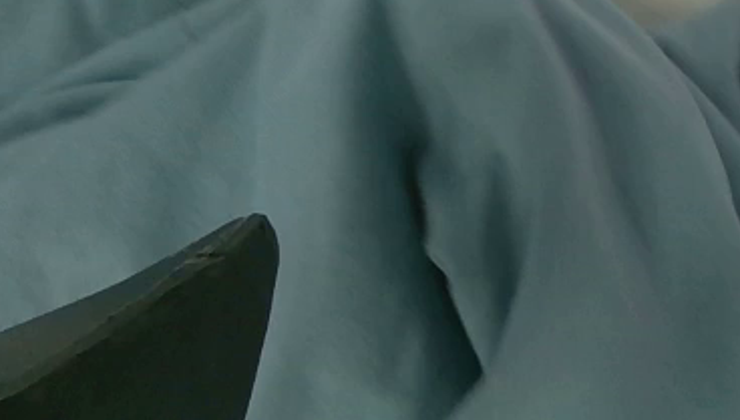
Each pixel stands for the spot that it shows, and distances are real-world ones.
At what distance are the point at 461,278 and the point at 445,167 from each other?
2.4 cm

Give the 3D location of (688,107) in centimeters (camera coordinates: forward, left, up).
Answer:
(17.5, -6.8, 2.2)

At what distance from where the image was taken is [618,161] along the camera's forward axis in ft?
0.58

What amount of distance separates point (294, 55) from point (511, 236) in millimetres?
65

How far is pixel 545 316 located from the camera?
7.07 inches

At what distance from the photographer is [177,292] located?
0.381ft

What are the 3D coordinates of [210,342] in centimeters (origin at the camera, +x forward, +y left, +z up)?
(12.7, 2.1, -1.8)

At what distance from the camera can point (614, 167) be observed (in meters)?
0.18

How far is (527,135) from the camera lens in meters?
0.17

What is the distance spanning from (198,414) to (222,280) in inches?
0.73

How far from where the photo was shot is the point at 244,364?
0.464 ft

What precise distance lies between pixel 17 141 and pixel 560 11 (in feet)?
0.59

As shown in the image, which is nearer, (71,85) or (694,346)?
(694,346)

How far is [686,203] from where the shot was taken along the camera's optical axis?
0.17 metres

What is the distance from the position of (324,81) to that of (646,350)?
8.8cm

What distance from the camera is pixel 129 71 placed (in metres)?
0.28

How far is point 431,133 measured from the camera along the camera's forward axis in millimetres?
186

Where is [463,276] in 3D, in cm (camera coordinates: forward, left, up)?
(19.0, -2.1, -1.4)

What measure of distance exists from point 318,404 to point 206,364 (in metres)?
0.08
